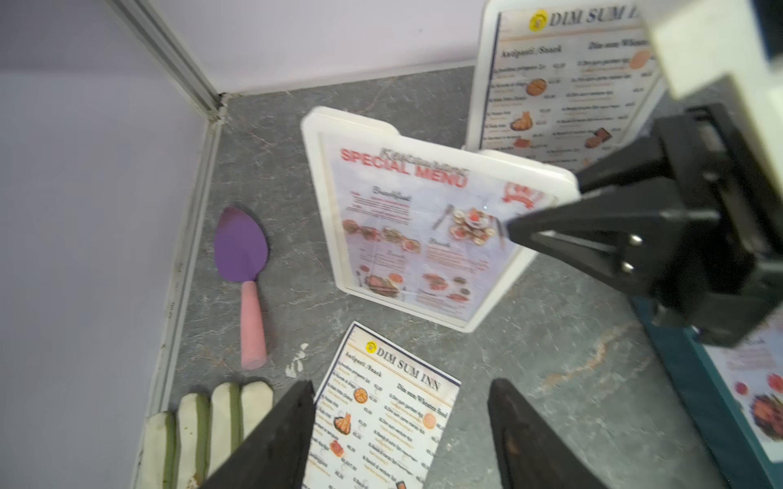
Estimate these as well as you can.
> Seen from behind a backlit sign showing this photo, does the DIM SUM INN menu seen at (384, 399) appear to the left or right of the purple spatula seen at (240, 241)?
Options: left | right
left
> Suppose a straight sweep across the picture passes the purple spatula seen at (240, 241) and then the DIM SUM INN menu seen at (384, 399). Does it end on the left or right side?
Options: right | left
right
